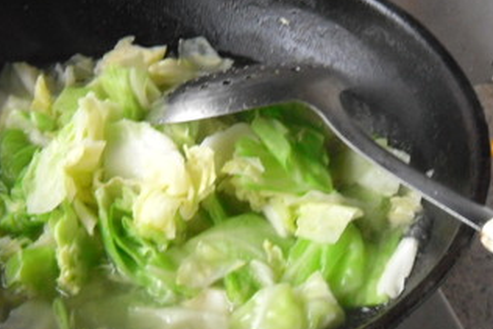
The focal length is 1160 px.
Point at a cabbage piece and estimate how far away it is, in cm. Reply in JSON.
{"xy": [69, 158], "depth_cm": 54.5}
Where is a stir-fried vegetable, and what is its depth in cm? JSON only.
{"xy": [147, 220], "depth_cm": 53.0}
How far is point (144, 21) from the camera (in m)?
0.641
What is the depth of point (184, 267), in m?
0.532
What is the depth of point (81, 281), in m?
0.541
